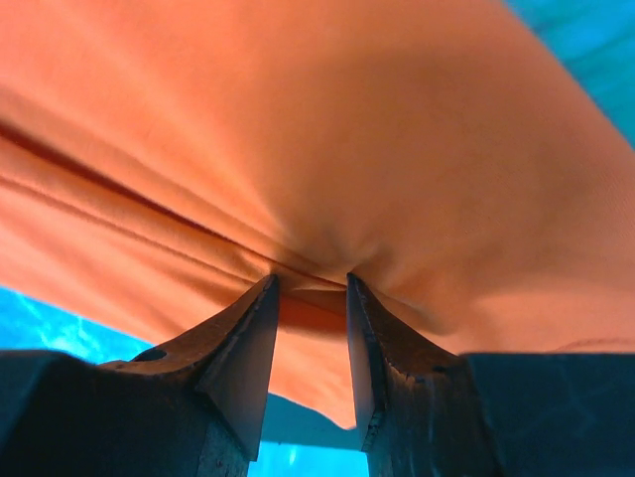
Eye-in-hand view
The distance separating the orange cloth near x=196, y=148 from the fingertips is 7 centimeters.
